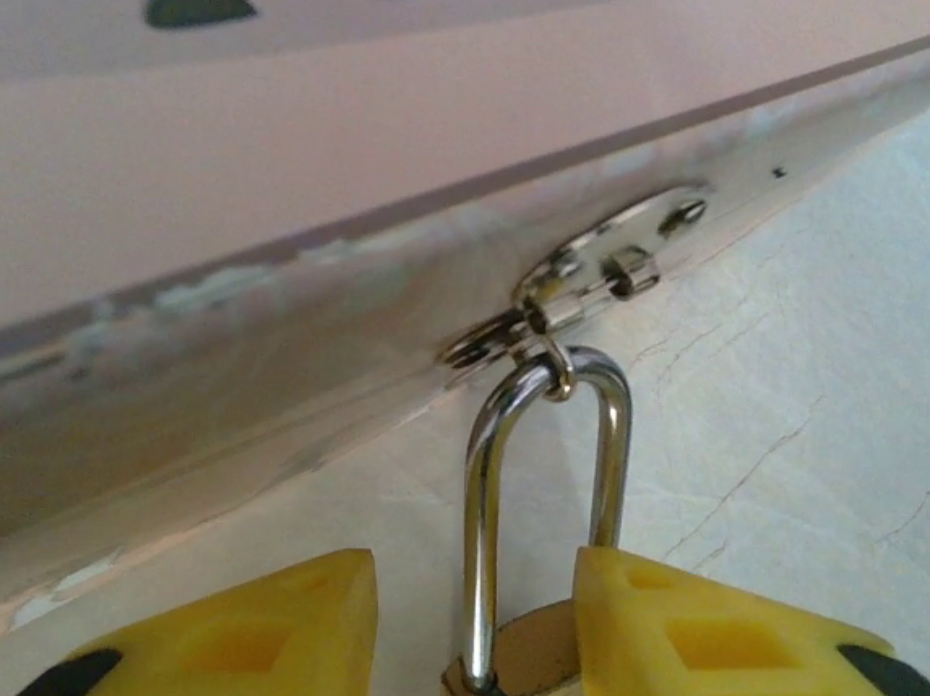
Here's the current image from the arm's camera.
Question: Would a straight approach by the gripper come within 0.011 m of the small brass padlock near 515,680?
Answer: no

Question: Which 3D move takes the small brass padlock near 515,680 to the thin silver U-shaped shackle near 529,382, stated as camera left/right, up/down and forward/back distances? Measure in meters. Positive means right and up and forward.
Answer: (0.000, 0.050, -0.020)

